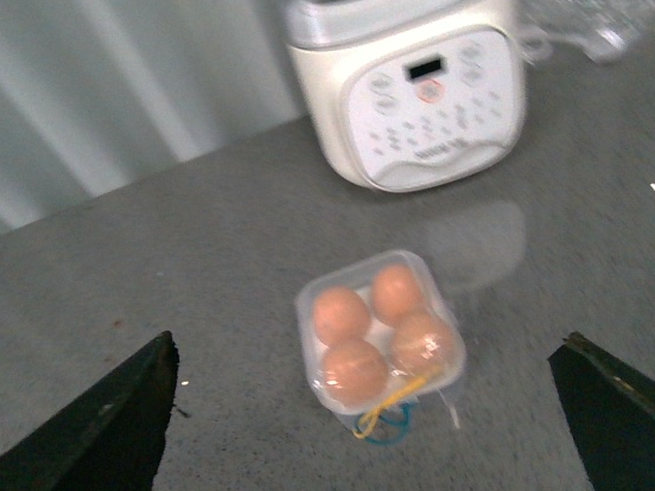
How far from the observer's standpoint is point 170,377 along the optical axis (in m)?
0.096

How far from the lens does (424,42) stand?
14.42 inches

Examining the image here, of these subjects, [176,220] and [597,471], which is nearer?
[597,471]

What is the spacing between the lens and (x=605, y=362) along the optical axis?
88 millimetres

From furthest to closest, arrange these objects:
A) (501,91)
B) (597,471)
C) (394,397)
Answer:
(501,91) → (394,397) → (597,471)

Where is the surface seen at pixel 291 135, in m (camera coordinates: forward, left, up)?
(0.661, 0.050, 0.153)

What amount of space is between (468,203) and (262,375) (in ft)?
0.811

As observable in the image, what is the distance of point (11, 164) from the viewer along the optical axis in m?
0.663

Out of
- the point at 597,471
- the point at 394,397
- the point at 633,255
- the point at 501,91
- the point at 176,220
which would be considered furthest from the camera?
the point at 176,220

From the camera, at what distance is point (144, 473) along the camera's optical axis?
3.34 inches

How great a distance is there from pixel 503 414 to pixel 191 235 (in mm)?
396

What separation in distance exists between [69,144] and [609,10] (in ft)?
2.313

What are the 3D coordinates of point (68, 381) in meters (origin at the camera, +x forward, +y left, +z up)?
(0.446, 0.249, -0.130)

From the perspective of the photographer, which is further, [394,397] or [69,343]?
[69,343]

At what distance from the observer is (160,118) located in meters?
0.657

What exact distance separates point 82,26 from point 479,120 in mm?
480

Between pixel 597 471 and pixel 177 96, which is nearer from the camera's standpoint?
pixel 597 471

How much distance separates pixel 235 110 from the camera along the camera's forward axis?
66.7 cm

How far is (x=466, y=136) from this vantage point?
42.2cm

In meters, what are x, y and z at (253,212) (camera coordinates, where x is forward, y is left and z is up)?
(0.554, 0.087, 0.038)

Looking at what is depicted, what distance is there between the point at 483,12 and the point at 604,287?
22.8 cm

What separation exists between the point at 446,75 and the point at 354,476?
308 mm

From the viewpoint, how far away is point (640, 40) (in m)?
0.549
